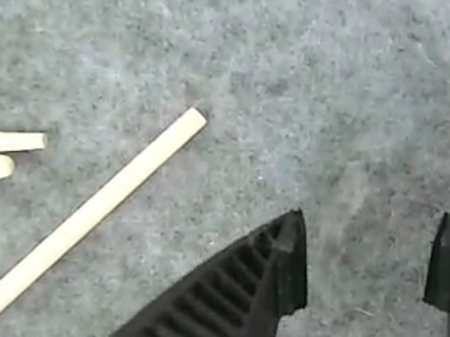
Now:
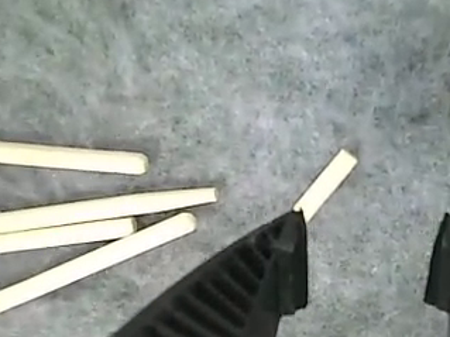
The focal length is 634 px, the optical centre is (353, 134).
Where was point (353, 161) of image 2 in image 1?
[200, 124]
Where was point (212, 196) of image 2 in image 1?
[39, 143]
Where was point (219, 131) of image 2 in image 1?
[61, 78]
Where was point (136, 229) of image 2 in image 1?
out of view
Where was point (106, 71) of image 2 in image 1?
out of view
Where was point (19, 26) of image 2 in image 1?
out of view
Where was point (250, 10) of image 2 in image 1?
out of view
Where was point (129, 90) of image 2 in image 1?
out of view
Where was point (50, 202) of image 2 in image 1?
out of view
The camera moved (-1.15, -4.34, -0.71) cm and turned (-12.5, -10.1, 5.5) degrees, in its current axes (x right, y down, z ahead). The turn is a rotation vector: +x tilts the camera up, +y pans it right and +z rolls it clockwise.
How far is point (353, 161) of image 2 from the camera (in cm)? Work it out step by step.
In image 1: (200, 124)
Lens distortion: small
Without the rotation = (200, 124) rotated by (12.5, 10.1, -5.5) degrees = (306, -5)
Shift in y = -5 − 161 = -166 px
Pixels from centre = -5 − 134 = -139 px
Depth = (focal length × move down − pixels from centre × move ahead) / shift = (634 × (-4.34) − (-139) × (-0.71)) / (-166) = (-2751.56 − 98.69) / (-166) = -2850.25 / (-166) = 17.2 cm
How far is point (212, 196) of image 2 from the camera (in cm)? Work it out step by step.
In image 1: (39, 143)
Lens distortion: small
Without the rotation = (39, 143) rotated by (12.5, 10.1, -5.5) degrees = (160, 31)
Shift in y = 31 − 196 = -165 px
Pixels from centre = 31 − 134 = -103 px
Depth = (focal length × move down − pixels from centre × move ahead) / shift = (634 × (-4.34) − (-103) × (-0.71)) / (-165) = (-2751.56 − 73.13) / (-165) = -2824.69 / (-165) = 17.1 cm
